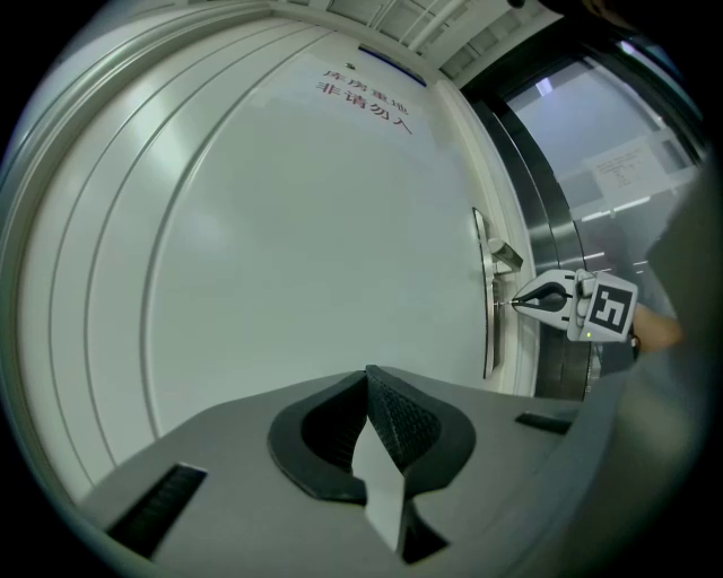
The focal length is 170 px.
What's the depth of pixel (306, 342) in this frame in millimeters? 131 mm
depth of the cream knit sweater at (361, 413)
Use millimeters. not visible
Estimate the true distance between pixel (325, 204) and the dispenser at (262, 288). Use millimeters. no dispenser in this image
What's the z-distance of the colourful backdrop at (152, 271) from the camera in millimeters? no colourful backdrop visible
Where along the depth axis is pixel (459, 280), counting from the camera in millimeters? 236 mm
